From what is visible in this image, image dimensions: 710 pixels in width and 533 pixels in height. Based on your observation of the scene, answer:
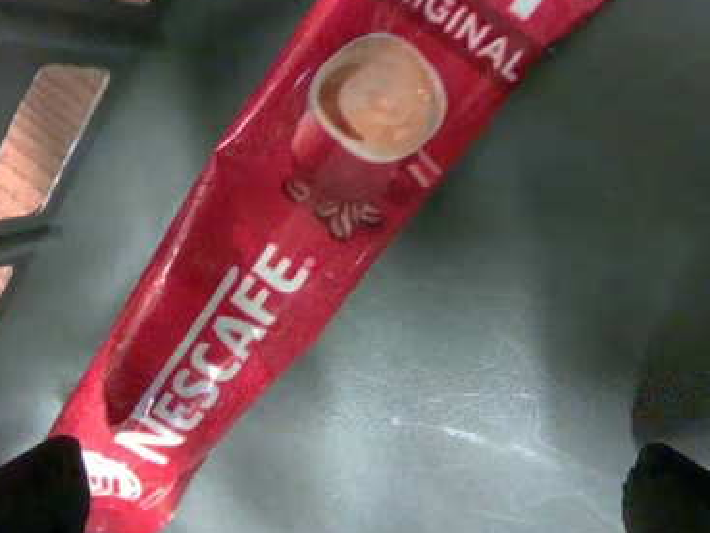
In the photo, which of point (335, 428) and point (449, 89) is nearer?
point (449, 89)

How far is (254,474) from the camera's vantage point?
0.119 meters

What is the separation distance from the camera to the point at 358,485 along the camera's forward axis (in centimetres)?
11.4

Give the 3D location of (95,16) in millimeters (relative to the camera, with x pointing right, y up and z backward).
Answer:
(-39, 37, -92)

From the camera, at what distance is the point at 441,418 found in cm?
10.6

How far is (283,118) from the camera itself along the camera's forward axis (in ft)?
0.288

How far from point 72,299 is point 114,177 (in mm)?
27

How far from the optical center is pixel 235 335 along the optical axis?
0.321 feet

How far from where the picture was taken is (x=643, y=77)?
0.084 meters

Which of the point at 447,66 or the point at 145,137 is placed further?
the point at 145,137

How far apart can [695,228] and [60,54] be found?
3.76 inches

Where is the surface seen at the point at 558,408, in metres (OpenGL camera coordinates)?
(0.033, -0.023, -0.100)

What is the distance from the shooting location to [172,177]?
10.8 centimetres

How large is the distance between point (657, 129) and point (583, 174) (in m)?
0.011

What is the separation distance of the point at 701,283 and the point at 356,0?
0.063 metres

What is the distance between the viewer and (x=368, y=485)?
4.45 inches

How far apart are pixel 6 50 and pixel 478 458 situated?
9.5 centimetres

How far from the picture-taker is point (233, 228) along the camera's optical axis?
0.092m

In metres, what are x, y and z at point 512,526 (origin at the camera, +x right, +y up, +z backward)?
(0.027, -0.045, -0.108)

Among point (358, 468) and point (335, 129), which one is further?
point (358, 468)

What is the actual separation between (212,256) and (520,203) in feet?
0.152
